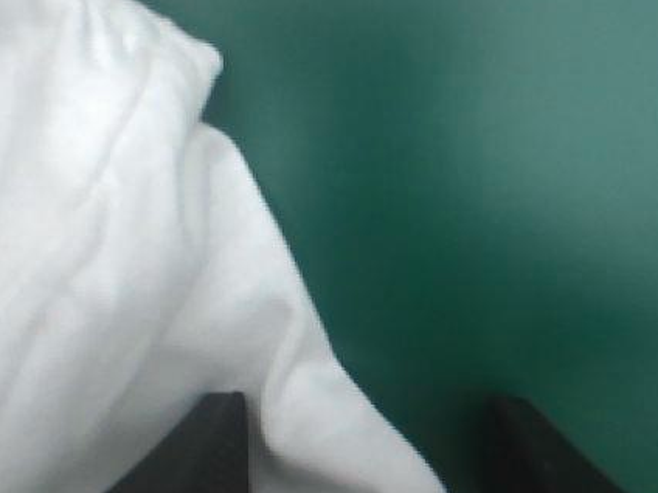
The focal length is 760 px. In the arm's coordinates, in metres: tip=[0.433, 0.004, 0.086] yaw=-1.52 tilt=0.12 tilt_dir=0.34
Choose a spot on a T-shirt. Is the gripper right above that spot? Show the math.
T-shirt: at (359, 487)
Where the gripper would land: (365, 449)
Offset right in the picture ≈ 0.000 m
Offset up in the picture ≈ -0.006 m
Picture right, in the arm's axes = (cos(yaw), sin(yaw)) = (cos(-1.52), sin(-1.52)) = (0.051, -0.999)
Picture up, in the arm's axes = (-sin(yaw), cos(yaw)) = (0.999, 0.051)
Move = offset right × picture right + offset up × picture up = 0.000 × (0.051, -0.999) + (-0.006) × (0.999, 0.051) = (-0.006, 0.000) m
Target = tip + move = (0.433, 0.004) + (-0.006, 0.000) = (0.427, 0.004) m
Length of the move = √((-0.006)² + 0.000²) = 0.006 m
Lined up (within 0.02 m)? 0.006 < 0.02, so yes
